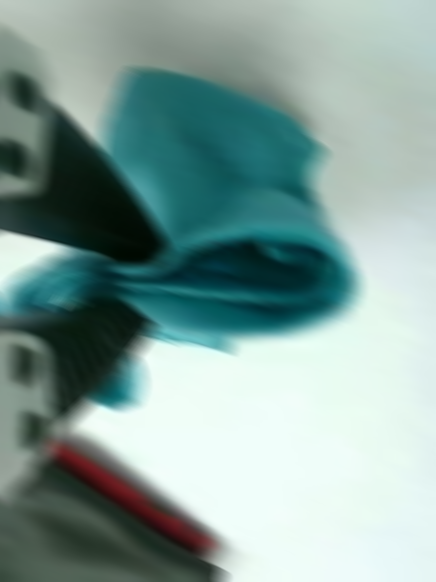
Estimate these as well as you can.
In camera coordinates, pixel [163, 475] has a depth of 27.4 cm.
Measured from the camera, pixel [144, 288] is 12.1 cm away.
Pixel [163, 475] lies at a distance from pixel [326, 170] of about 22.1 cm.
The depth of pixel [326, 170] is 24.6 cm.
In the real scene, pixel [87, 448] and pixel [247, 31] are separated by 28.0 cm, point to point.
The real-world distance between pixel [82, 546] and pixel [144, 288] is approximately 20.4 cm.
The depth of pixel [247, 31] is 24.2 cm.
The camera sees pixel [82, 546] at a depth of 24.5 cm.
